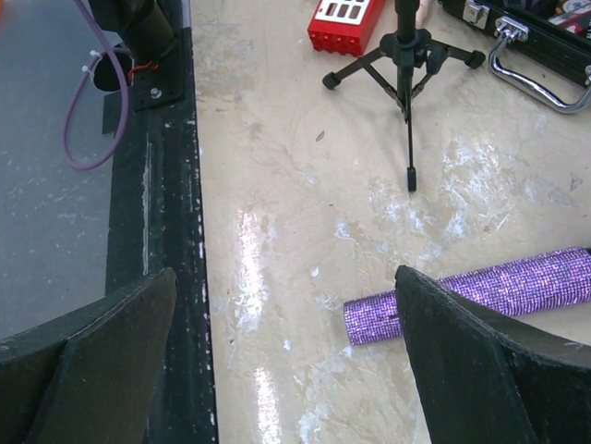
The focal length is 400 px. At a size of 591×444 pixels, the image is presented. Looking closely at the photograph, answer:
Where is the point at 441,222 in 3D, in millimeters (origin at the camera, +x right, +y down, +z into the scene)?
(132, 0, 364)

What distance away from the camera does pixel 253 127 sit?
1.510ft

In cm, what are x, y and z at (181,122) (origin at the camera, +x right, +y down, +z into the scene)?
(-13.9, -12.1, 48.6)

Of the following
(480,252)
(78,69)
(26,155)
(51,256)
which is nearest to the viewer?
(480,252)

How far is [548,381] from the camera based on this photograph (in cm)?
6.5

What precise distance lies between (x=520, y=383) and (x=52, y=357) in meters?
0.09

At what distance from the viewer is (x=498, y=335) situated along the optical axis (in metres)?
0.08

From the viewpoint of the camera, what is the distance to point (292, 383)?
13.39 inches

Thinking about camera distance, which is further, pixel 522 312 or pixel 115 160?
pixel 115 160

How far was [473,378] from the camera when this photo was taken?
3.54 inches

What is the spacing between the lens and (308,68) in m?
0.47

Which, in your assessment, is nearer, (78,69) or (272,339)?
(272,339)

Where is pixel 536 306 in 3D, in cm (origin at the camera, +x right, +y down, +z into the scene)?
(17.6, 6.2, 29.2)

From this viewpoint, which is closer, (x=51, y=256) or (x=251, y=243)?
(x=251, y=243)

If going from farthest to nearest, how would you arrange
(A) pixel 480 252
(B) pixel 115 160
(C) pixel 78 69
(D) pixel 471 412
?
(C) pixel 78 69, (B) pixel 115 160, (A) pixel 480 252, (D) pixel 471 412

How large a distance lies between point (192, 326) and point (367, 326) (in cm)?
16.9

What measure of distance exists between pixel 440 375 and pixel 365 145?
331 mm

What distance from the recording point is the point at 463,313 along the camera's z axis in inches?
3.90

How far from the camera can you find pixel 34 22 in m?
0.65

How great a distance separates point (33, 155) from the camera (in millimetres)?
523

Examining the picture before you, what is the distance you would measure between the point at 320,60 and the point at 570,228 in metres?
0.31

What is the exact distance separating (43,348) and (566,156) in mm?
416

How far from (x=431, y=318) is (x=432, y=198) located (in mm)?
280
